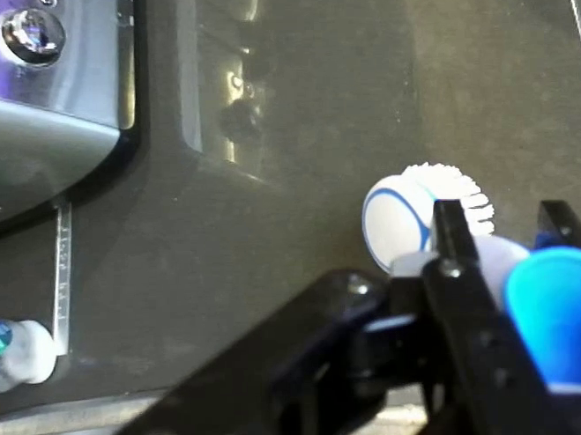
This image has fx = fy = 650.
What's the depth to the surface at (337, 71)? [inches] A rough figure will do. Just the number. 16
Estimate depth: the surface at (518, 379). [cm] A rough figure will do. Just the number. 9
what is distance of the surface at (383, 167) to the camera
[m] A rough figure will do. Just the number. 0.37
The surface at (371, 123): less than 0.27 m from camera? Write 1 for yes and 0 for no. 0
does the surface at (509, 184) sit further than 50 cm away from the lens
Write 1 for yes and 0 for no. 0
